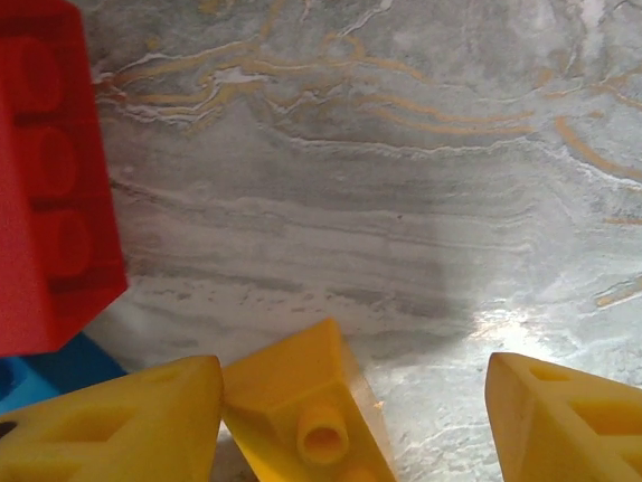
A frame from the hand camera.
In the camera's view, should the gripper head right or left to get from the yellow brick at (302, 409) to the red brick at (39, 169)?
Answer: Left
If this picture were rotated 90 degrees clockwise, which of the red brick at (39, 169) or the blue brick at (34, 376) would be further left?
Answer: The blue brick
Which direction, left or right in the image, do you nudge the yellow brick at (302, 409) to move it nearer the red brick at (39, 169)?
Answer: Left
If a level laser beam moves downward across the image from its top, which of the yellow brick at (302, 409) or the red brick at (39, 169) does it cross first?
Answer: The red brick
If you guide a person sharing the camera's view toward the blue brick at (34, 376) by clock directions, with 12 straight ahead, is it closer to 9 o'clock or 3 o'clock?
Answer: 9 o'clock
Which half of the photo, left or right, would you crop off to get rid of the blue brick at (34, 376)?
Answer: Left
